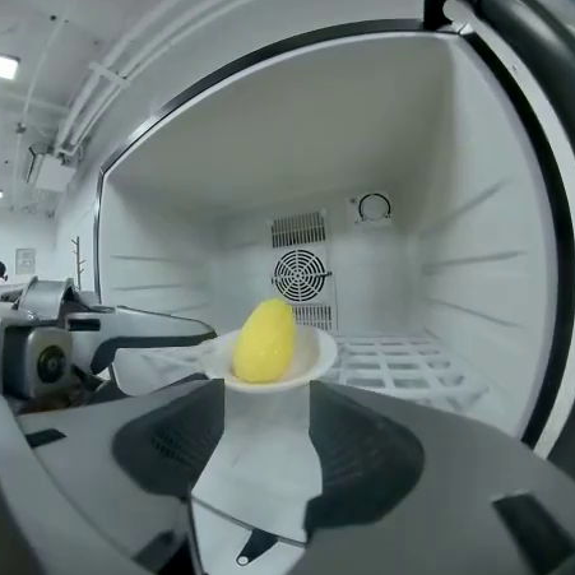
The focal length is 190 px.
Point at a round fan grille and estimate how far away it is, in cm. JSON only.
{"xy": [301, 272], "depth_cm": 29.5}
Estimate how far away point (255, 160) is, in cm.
20.4
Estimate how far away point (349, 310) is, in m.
0.27
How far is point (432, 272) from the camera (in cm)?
17.7
